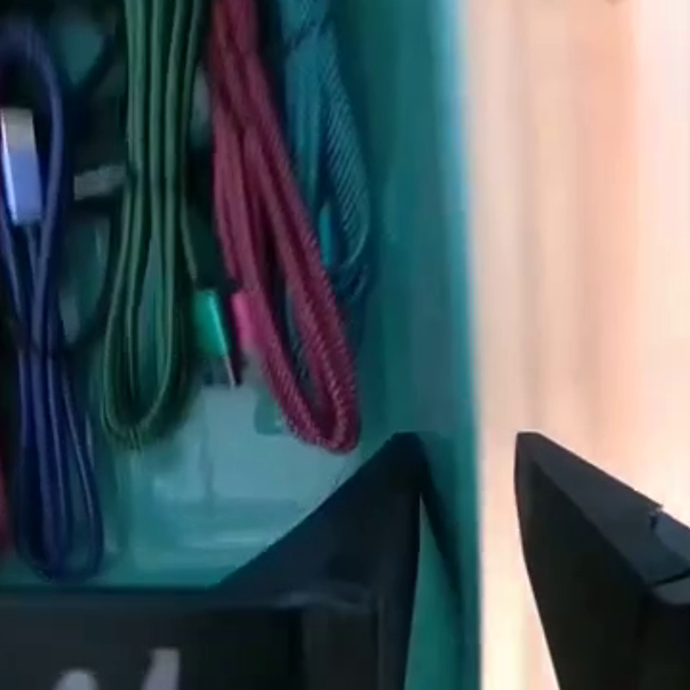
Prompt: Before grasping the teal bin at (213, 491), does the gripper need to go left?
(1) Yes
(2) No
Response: (1) Yes

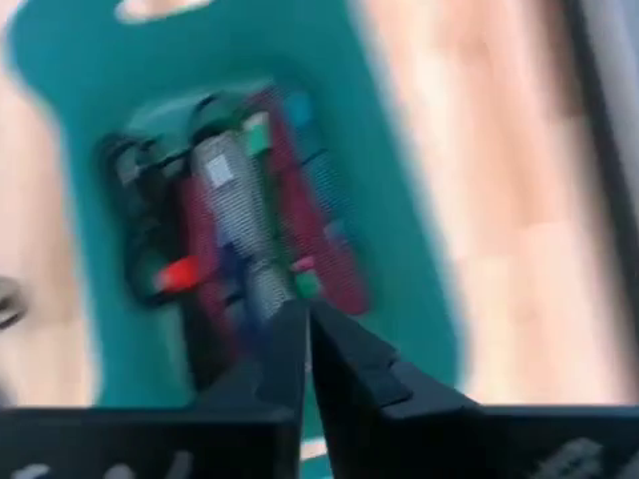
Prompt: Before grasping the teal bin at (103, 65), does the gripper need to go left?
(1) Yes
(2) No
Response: (1) Yes

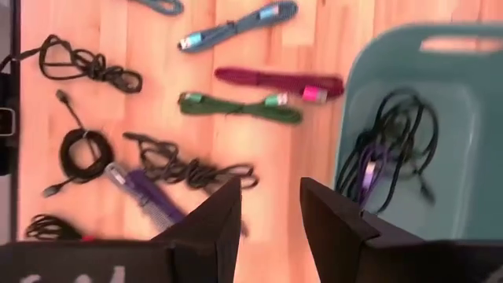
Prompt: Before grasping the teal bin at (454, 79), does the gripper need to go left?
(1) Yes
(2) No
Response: (2) No

